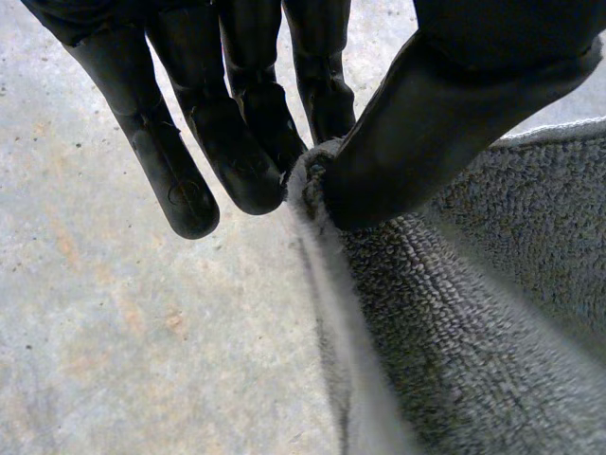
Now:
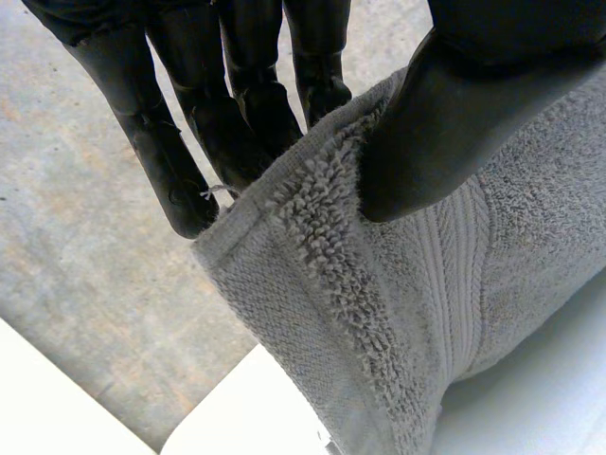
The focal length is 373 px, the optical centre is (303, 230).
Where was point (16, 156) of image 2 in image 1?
[61, 305]
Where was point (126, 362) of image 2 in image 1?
out of view
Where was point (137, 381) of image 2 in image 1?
out of view
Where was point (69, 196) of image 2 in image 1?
[96, 356]
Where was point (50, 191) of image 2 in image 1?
[79, 348]
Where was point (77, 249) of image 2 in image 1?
[80, 419]
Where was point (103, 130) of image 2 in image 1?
[154, 292]
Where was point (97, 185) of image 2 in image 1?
[128, 349]
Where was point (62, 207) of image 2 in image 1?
[85, 367]
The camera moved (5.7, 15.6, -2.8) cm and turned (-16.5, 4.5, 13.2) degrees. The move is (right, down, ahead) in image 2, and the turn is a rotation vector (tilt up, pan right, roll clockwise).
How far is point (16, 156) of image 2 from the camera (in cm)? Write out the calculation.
In image 1: (61, 305)
Lens distortion: small
Corrected for the turn = (61, 305) rotated by (16.5, -4.5, -13.2) degrees = (40, 256)
Disparity in y = 256 − 156 = 100 px
Pixels from centre = 256 − 230 = 26 px
Depth = (focal length × move down − pixels from centre × move ahead) ÷ disparity = (373 × 15.6 − 26 × (-2.8)) ÷ 100 = (5818.8 − (-72.8)) ÷ 100 = 5891.6 ÷ 100 = 58.9 cm
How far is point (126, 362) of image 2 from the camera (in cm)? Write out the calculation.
In image 1: out of view, so can't triangulate
Depth by eye ≈ 63.1 cm
